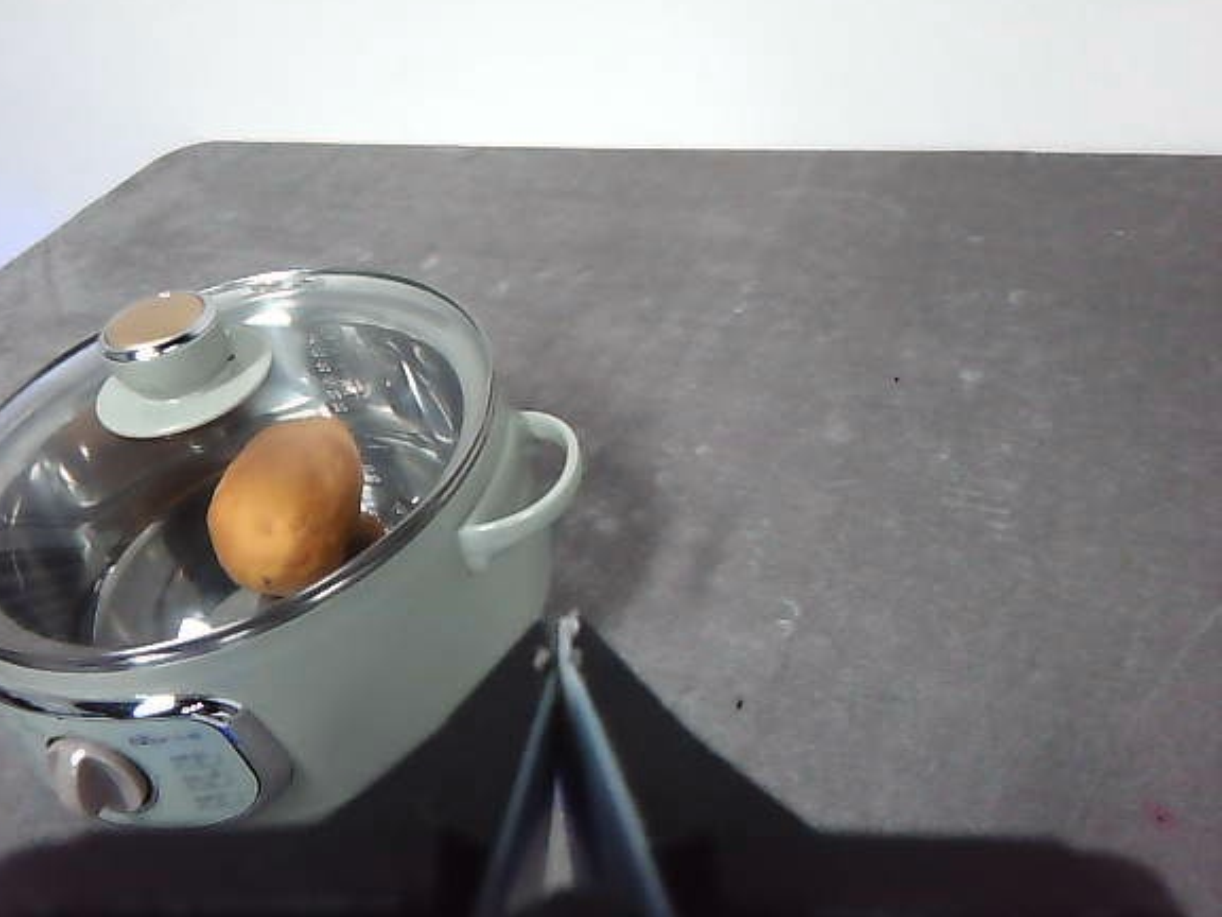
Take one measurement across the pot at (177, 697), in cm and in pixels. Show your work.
True size ~ 22.6 cm
Edge pixels: (11, 727), (489, 357)
Apparent size = sqrt((489 - 11)**2 + (727 - 357)**2) = 604 px
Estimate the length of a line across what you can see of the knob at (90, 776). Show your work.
True size ~ 3.3 cm
Edge pixels: (51, 776), (145, 776)
Apparent size = 145 - 51 = 94 px
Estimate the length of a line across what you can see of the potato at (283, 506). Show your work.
True size ~ 6.4 cm
Edge pixels: (211, 506), (359, 506)
Apparent size = 359 - 211 = 148 px
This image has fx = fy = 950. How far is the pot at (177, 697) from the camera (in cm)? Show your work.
Depth = focal length * true size / apparent size = 950 * 22.6 / 604 = 35.5 cm
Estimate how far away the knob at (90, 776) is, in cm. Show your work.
Depth = focal length * true size / apparent size = 950 * 3.3 / 94 = 33.4 cm
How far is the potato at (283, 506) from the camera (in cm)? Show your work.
Depth = focal length * true size / apparent size = 950 * 6.4 / 148 = 41.1 cm
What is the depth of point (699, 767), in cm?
9.0
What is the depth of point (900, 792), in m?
0.38
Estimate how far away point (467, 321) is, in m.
0.42
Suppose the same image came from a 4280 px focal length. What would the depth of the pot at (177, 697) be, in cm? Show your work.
Depth = focal length * true size / apparent size = 4280 * 22.6 / 604 = 160.1 cm
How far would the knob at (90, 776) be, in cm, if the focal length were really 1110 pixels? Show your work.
Depth = focal length * true size / apparent size = 1110 * 3.3 / 94 = 39.0 cm
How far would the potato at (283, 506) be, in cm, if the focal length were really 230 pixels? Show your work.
Depth = focal length * true size / apparent size = 230 * 6.4 / 148 = 9.9 cm
